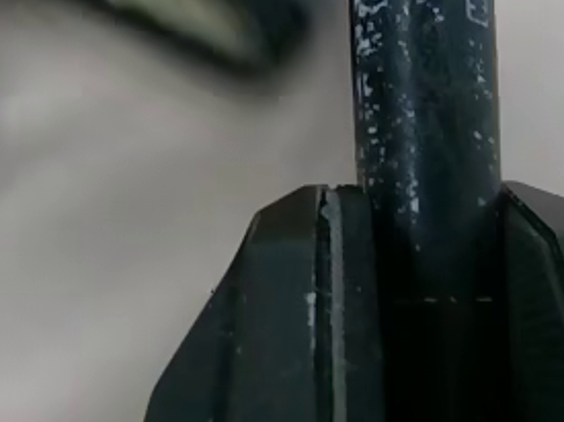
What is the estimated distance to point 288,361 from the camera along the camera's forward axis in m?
0.06

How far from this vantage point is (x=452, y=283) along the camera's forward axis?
0.08 meters

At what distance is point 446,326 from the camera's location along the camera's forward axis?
0.274 feet

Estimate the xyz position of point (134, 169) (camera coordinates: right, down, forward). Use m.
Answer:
(-0.026, -0.008, 0.145)

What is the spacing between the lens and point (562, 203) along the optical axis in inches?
3.38

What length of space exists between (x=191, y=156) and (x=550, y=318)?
9.0 centimetres

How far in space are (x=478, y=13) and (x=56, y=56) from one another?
0.286 feet

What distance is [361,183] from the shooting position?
93 millimetres

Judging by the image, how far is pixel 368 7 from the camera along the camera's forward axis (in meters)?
0.09

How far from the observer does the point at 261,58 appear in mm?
154

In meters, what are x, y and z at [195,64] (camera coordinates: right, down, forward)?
(-0.017, -0.028, 0.156)

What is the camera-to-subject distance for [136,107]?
0.492 feet

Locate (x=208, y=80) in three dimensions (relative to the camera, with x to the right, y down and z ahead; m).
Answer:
(-0.014, -0.025, 0.155)

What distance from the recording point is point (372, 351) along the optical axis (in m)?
0.07
